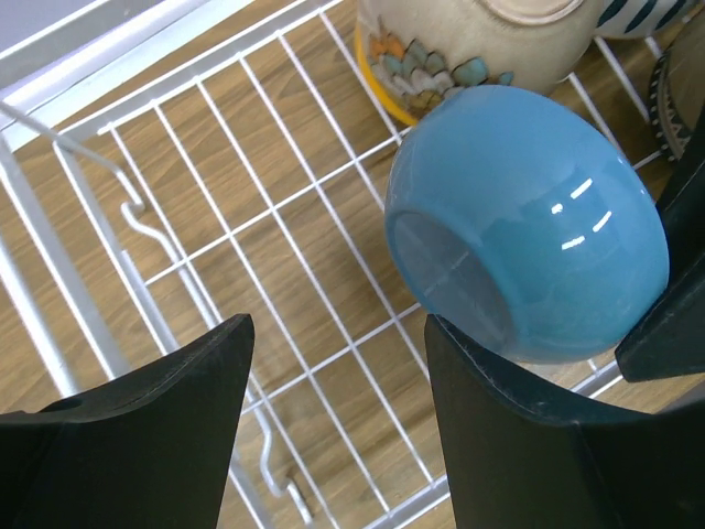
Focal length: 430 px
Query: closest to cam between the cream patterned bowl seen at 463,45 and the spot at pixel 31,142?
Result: cream patterned bowl seen at 463,45
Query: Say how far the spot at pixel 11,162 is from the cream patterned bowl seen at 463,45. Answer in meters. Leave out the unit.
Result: 0.188
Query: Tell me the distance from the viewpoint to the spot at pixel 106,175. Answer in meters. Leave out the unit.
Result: 0.277
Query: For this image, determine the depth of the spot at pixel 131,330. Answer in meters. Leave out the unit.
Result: 0.270
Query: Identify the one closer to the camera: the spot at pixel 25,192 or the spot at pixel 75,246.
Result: spot at pixel 25,192
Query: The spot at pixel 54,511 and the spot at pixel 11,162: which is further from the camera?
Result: spot at pixel 11,162
